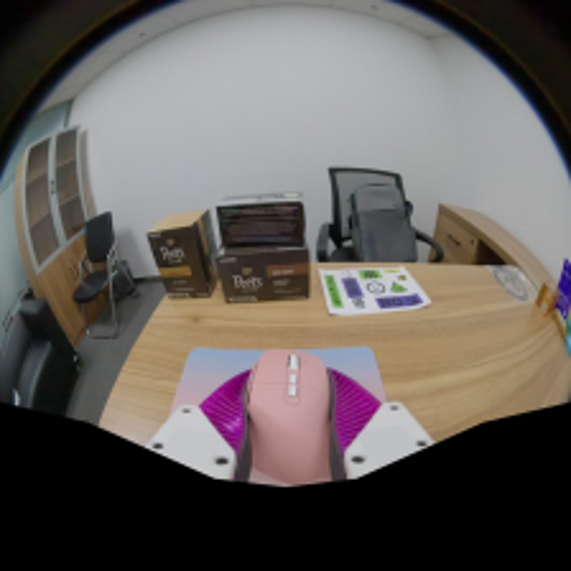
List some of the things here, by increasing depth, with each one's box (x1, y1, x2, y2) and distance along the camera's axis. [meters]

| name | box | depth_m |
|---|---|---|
| blue pink mouse pad | [171, 347, 387, 413] | 0.274 |
| dark brown coffee box | [217, 194, 306, 247] | 0.326 |
| dark brown coffee box | [148, 212, 217, 298] | 0.349 |
| dark brown coffee box | [217, 245, 311, 303] | 0.359 |
| white sticker sheet | [319, 268, 431, 316] | 0.404 |
| black backpack | [349, 184, 418, 263] | 0.948 |
| black office chair | [316, 168, 444, 263] | 0.951 |
| black backpack | [112, 260, 140, 301] | 1.685 |

